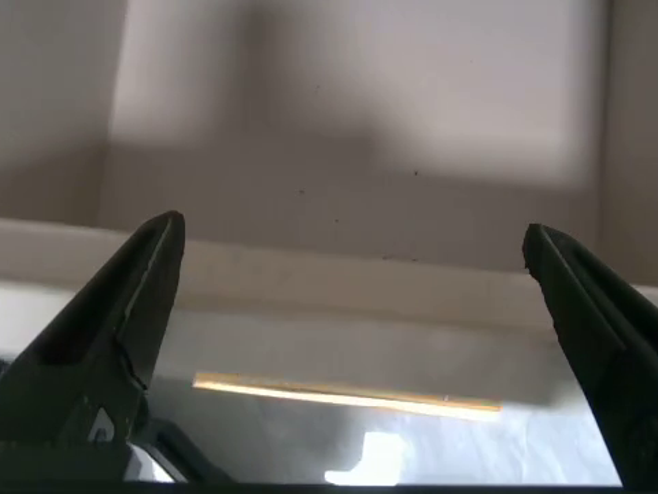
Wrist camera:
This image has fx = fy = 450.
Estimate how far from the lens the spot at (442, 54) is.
309 mm
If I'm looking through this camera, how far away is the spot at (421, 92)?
309 mm
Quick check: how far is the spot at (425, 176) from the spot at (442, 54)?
87 mm
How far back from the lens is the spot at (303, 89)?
310 mm
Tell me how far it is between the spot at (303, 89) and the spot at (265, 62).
33 mm
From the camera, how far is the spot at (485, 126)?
307 mm
